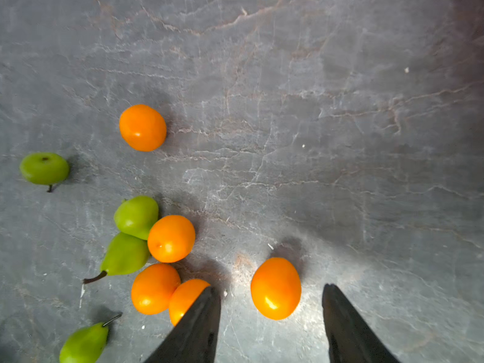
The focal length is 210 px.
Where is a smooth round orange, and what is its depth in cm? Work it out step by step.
Location: (143, 125)
Opposite edges: (127, 142), (158, 113)
Apparent size = √((158 − 127)² + (142 − 113)²) = 42 px
Physical size ≈ 3.1 cm
Depth = focal length × physical size / apparent size = 210 × 3.1 / 42 = 15.5 cm
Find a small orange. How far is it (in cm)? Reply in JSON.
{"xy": [189, 289], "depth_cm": 14.7}
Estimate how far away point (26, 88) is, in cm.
23.5
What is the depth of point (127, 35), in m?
0.191
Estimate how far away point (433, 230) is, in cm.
12.2
